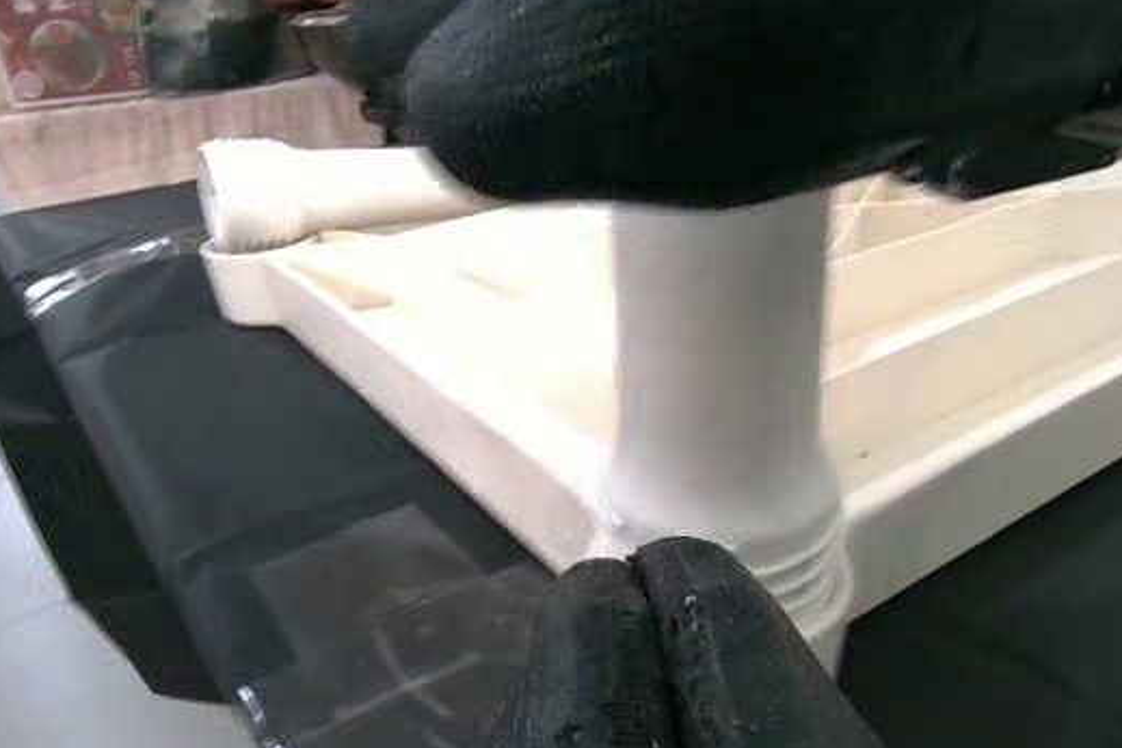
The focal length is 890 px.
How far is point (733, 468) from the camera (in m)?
0.14
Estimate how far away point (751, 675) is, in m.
0.07
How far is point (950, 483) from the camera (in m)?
0.18
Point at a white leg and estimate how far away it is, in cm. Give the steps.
Location: (718, 459)
Edges: (617, 444), (818, 432)
Size in the image = √((818 − 617)² + (444 − 432)²) = 201 px
Actual size ≈ 3.4 cm
Distance from the camera = focal length × actual size / size in the image = 890 × 3.4 / 201 = 15.1 cm
